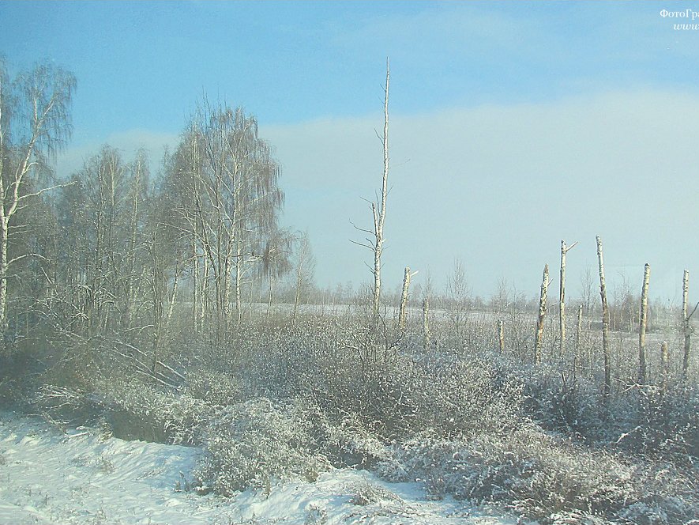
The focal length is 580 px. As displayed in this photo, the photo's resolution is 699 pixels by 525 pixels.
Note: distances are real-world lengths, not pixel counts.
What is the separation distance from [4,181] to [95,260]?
4940 mm

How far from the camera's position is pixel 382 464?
864 cm

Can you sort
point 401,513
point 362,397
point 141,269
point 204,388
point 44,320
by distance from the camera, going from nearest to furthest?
point 401,513, point 362,397, point 204,388, point 44,320, point 141,269

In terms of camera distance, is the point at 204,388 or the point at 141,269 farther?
the point at 141,269

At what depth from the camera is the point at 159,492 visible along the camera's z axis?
8.22 metres

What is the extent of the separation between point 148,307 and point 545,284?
38.0 ft

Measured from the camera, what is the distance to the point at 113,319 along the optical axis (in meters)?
16.7

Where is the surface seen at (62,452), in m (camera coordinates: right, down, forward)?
(-5.11, 3.41, 10.90)

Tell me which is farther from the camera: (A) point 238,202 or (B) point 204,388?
(A) point 238,202

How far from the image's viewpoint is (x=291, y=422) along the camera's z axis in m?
9.42

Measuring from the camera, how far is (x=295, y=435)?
9165 mm

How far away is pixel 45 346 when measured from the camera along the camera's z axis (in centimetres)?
1441

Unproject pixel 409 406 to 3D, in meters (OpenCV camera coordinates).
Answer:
(1.05, 2.49, 10.00)

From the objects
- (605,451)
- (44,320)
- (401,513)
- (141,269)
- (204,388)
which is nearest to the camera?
(401,513)

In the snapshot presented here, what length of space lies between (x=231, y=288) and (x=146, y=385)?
1082 cm

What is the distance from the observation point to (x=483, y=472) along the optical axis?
732 cm

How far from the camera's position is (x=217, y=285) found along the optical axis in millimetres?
19254

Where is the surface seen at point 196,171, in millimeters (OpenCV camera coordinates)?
(-5168, -3072, 20274)

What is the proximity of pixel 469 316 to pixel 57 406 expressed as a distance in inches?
471

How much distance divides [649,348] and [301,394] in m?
8.42

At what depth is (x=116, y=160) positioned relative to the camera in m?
21.4

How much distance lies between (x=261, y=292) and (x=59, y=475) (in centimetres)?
1868

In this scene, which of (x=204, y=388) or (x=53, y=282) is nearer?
(x=204, y=388)
